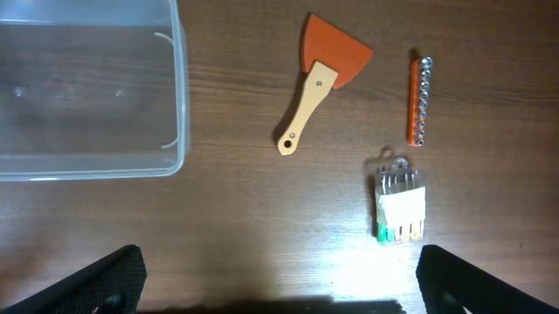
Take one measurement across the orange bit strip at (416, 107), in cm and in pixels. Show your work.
Physical size ≈ 12.3 cm
Opposite edges: (412, 146), (422, 56)
Apparent size = √((422 - 412)² + (146 - 56)²) = 91 px
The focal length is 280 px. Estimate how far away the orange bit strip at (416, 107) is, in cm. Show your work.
Depth = focal length × physical size / apparent size = 280 × 12.3 / 91 = 37.8 cm
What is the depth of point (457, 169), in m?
0.429
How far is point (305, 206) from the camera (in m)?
0.411
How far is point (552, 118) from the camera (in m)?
0.434
